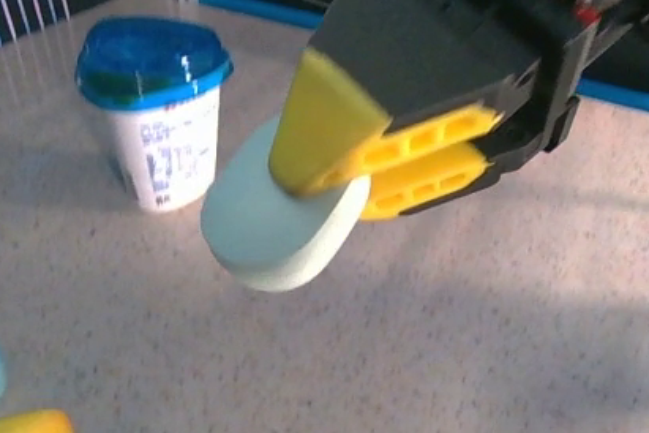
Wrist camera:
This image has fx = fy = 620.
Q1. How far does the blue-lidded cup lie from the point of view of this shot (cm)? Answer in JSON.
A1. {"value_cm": 37.7}

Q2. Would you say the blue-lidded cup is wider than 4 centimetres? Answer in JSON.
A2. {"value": true}

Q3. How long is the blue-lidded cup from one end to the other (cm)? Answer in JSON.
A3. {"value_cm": 11.8}

